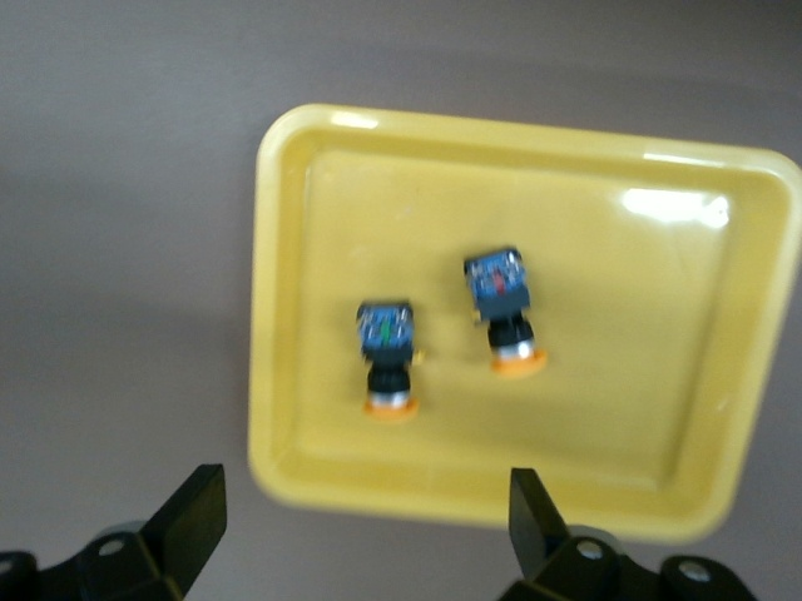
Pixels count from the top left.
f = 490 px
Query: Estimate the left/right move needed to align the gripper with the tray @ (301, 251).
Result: 2.2 inches left
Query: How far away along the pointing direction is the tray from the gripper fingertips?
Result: Roughly 6.7 inches
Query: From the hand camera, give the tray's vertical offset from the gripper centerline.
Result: 3.0 inches up
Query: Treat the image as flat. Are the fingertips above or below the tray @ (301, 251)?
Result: Below
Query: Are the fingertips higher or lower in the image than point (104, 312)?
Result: Lower
